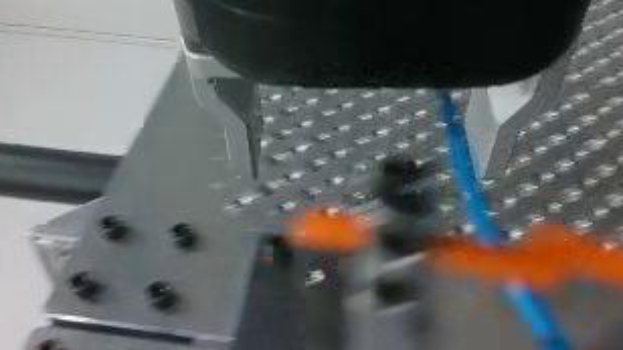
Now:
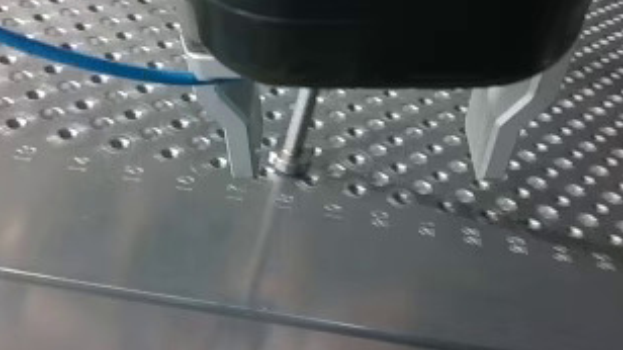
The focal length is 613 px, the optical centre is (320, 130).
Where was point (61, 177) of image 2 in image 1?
out of view
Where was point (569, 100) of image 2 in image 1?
out of view
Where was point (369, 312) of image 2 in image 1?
out of view
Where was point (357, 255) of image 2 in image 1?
out of view
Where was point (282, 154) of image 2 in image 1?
out of view
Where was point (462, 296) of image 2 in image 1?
out of view
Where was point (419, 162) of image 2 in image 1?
out of view
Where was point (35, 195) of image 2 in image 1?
out of view
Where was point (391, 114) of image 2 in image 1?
out of view
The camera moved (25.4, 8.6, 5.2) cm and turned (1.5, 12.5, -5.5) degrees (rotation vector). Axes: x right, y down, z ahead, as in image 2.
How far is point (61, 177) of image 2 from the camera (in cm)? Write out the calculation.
Same point in image 1: out of view, so can't triangulate
Depth ≈ 22.8 cm
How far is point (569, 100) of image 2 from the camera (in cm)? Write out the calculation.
Same point in image 1: out of view, so can't triangulate
Depth ≈ 37.1 cm
